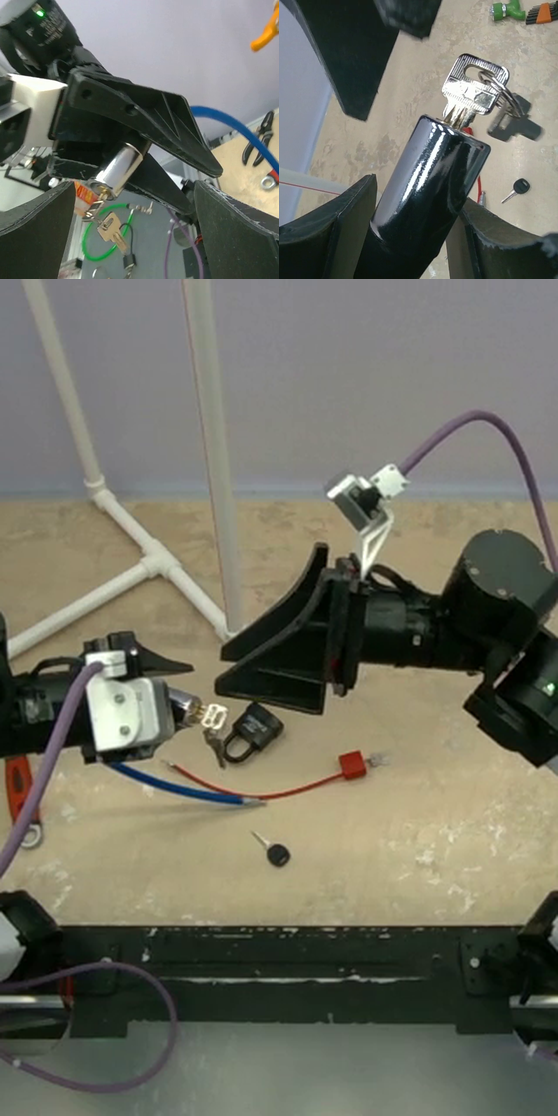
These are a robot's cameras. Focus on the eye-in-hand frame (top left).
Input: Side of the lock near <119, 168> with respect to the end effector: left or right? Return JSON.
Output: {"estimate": "left"}
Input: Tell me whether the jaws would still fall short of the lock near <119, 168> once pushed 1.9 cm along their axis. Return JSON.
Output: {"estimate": true}
